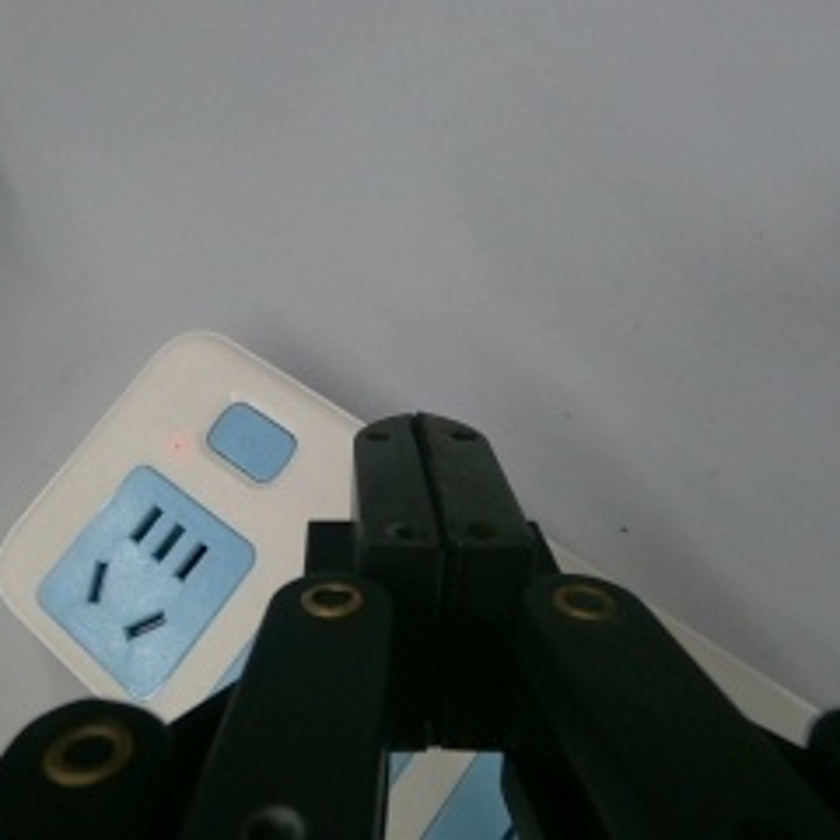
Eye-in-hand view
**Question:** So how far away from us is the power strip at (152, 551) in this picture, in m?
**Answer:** 0.147 meters.

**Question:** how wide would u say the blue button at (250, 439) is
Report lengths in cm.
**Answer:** 1.2 centimeters.

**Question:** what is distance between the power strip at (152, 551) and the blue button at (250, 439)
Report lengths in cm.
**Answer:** 2.9 centimeters.

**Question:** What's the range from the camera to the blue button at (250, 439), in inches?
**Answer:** 6.0 inches.

